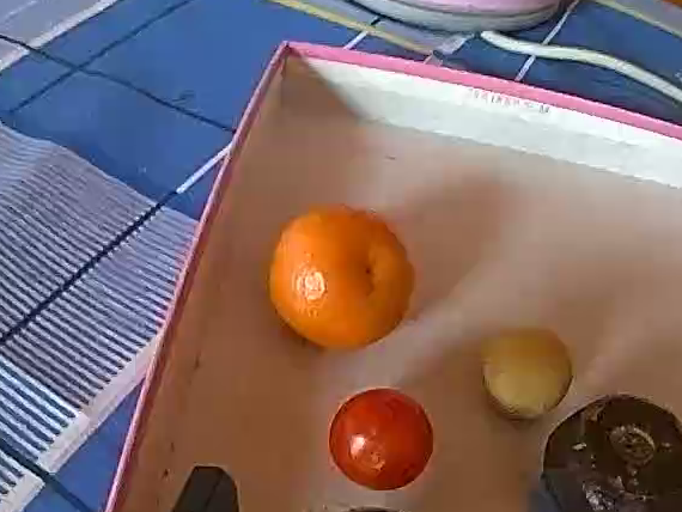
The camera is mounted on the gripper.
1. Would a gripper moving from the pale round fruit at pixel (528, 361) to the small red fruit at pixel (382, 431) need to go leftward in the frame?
yes
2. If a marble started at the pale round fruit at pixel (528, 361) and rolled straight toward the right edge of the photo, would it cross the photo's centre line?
no
